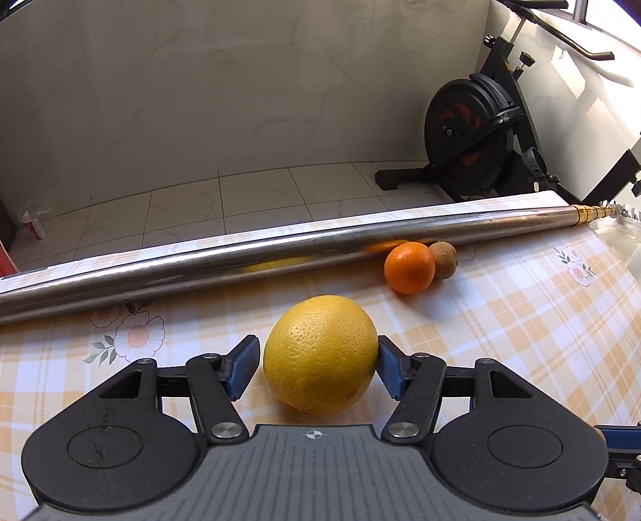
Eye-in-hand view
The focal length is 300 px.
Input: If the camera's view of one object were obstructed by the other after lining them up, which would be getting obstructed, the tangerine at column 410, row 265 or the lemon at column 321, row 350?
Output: the tangerine
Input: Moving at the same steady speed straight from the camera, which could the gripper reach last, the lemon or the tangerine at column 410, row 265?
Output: the tangerine
